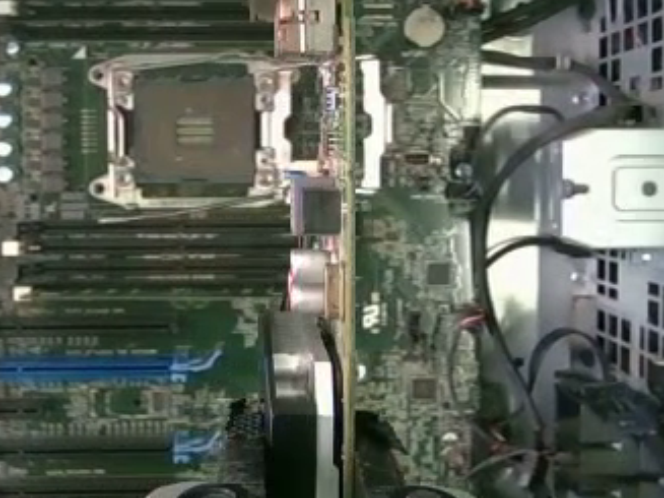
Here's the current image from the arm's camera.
Operator: Quick one: how much further out is the processor socket at [189, 129] than the gpu at [307, 391]?
Robot: Roughly 0.25 m farther from the camera.
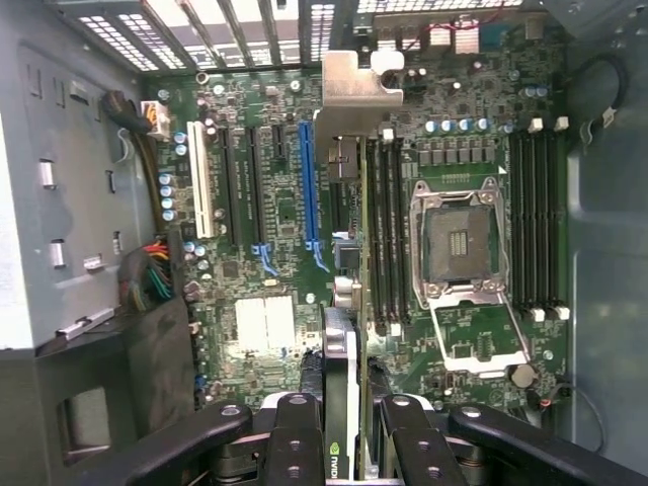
Operator: Quick one: how much further out is the motherboard at [273, 324] than the gpu at [342, 354]?
Robot: Roughly 0.18 m farther from the camera.
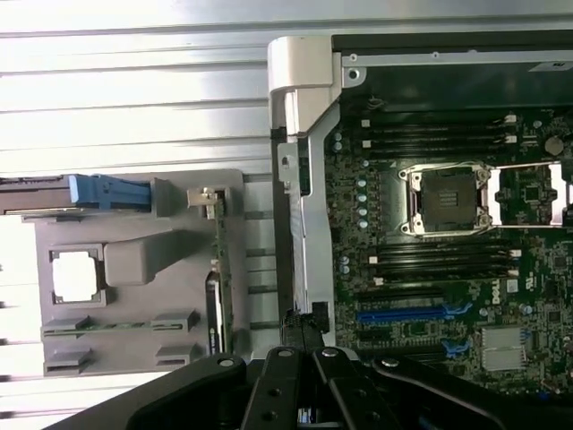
Operator: Quick one: how much further out is pixel [553, 382] than pixel [501, 37]?
Robot: Roughly 0.17 m farther from the camera.
